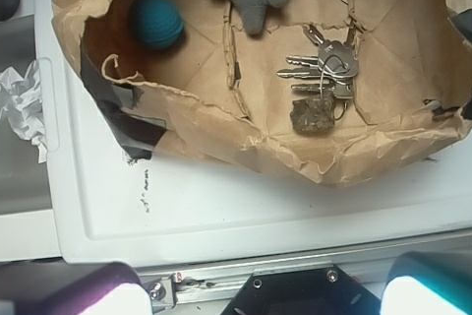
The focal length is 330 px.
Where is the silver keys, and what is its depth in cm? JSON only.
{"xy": [320, 67], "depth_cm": 26.5}
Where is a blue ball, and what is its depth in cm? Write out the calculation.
Location: (156, 22)
Edge pixels: (129, 22), (183, 22)
Size in the image = 183 - 129 = 54 px
Real size ~ 4.0 cm
Depth = focal length * real size / size in the image = 330 * 4.0 / 54 = 24.4 cm
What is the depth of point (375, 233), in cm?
26.8
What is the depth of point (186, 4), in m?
0.269
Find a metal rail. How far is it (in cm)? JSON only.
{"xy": [349, 267], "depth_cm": 26.7}
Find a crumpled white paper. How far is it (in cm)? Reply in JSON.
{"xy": [17, 99], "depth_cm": 30.4}
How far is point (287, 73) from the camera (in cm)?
26.9
